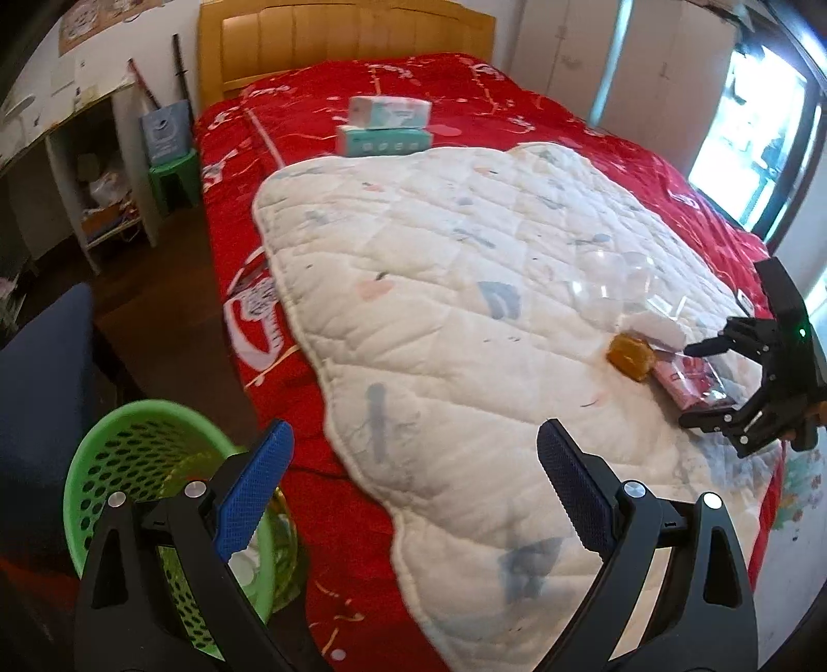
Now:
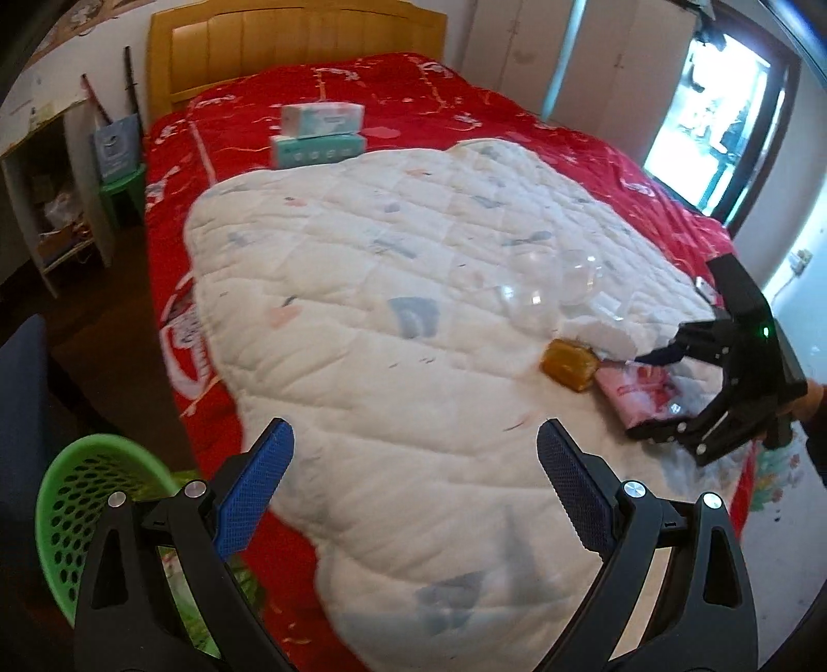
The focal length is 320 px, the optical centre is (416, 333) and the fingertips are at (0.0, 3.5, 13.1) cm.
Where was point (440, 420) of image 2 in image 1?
[527, 393]
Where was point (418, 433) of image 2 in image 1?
[509, 403]
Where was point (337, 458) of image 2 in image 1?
[433, 423]
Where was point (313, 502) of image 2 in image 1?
[402, 467]
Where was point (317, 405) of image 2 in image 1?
[413, 372]
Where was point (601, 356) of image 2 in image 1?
[658, 349]
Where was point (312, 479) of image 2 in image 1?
[404, 445]
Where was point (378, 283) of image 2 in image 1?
[464, 266]
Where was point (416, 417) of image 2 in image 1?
[507, 389]
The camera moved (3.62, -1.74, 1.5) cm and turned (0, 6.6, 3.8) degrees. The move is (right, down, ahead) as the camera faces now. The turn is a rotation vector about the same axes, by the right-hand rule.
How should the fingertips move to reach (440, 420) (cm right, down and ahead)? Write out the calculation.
Match in image 1: (527, 393)
Lens distortion: too large to triangulate
Depth by eye: about 18.5 cm
Right of the camera = (x - centre x) * depth / focal length = (440 - 416) * 18.5 / 320 = 1.4 cm
Down from the camera = (y - centre y) * depth / focal length = (420 - 333) * 18.5 / 320 = 5.0 cm
From the fingertips = (right, down, depth) - fingertips = (1.4, 5.0, 18.5) - (0.0, 3.5, 13.1) = (1.4, 1.5, 5.4) cm
Would the fingertips close on that exact spot? no
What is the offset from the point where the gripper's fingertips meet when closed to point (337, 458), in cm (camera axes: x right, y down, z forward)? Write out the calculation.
Match in image 1: (433, 423)
Lens distortion: too large to triangulate
Depth by eye: about 16.3 cm
Right of the camera: about -4.3 cm
Down from the camera: about 6.8 cm
From the fingertips = (right, down, depth) - fingertips = (-4.3, 6.8, 16.3) - (0.0, 3.5, 13.1) = (-4.3, 3.3, 3.2) cm
Would the fingertips close on that exact spot? no
